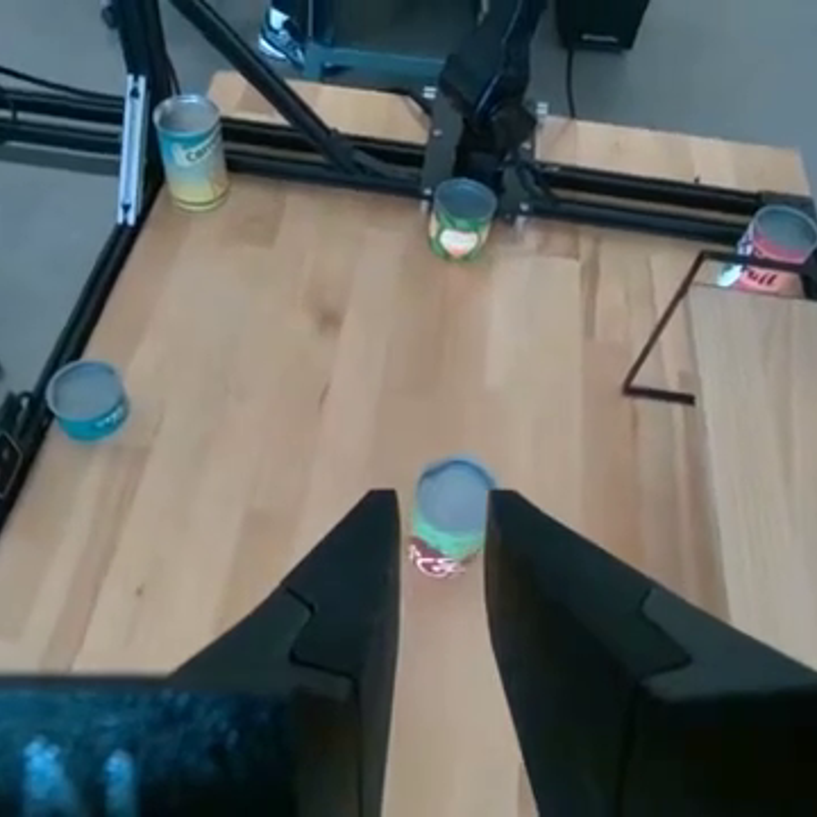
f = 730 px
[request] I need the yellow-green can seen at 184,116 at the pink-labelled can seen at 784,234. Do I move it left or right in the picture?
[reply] right
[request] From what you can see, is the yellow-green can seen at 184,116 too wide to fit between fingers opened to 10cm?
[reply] No.
